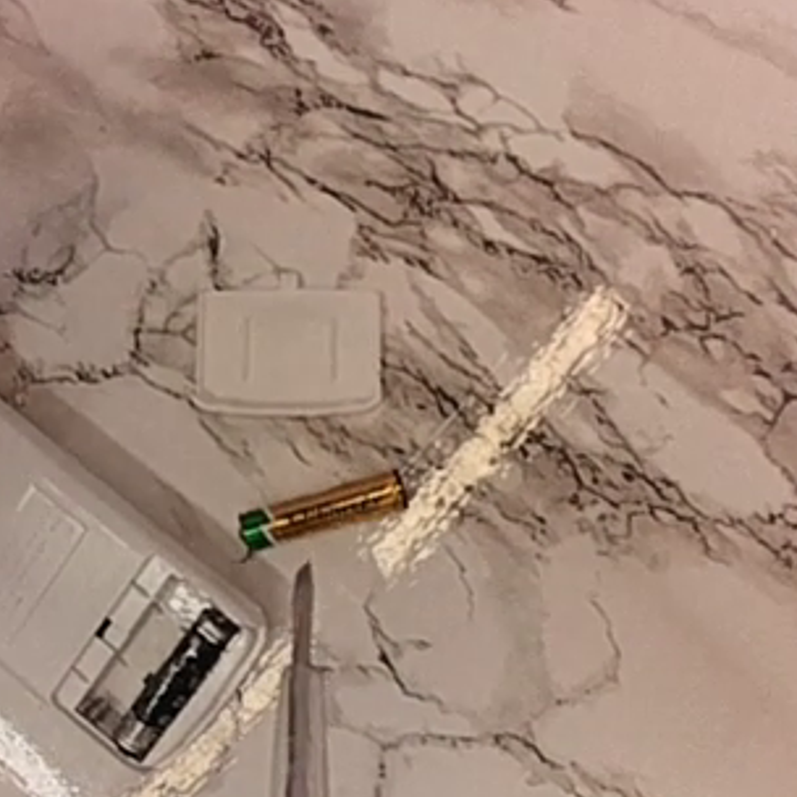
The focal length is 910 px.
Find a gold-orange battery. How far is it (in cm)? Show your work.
Position in the image: (373, 496)
Opposite edges: (242, 534), (404, 488)
Size in pixels = sqrt((404 - 242)**2 + (534 - 488)**2) = 168 px
Physical size ~ 4.2 cm
Depth = focal length * physical size / size in pixels = 910 * 4.2 / 168 = 22.8 cm
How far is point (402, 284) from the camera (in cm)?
23.8
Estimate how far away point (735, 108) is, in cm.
23.3
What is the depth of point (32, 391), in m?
0.244
